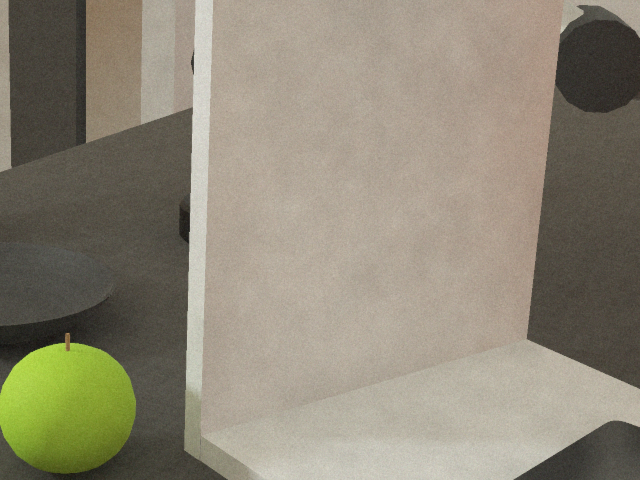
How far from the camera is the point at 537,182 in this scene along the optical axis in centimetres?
93.0

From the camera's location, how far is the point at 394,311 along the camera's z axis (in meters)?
0.87

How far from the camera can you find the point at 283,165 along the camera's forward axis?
779mm

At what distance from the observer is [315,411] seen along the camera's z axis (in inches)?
32.93

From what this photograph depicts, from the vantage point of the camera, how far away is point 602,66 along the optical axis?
103.6cm

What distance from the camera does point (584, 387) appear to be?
0.89 m

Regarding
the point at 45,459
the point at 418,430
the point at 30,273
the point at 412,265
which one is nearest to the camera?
the point at 45,459

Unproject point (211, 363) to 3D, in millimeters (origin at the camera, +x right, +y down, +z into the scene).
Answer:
(-64, 72, 786)

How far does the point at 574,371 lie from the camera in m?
0.92

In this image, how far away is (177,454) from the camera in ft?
2.65

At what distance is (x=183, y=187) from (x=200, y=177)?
607 mm

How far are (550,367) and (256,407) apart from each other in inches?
8.81

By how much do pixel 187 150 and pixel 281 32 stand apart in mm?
756

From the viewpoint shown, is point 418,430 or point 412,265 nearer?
point 418,430

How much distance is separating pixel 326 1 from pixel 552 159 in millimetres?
827

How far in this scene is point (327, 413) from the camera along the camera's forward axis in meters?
0.83

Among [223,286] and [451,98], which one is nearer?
[223,286]

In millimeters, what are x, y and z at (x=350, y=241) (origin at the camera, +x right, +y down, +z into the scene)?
(19, 1, 831)

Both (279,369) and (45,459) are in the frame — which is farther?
(279,369)

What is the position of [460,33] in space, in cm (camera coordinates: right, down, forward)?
(8.8, -13.0, 84.2)

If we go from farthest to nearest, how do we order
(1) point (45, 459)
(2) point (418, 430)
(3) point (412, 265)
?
(3) point (412, 265) → (2) point (418, 430) → (1) point (45, 459)

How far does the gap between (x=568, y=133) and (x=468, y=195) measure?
82.6 cm

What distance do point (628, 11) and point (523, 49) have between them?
2881 millimetres
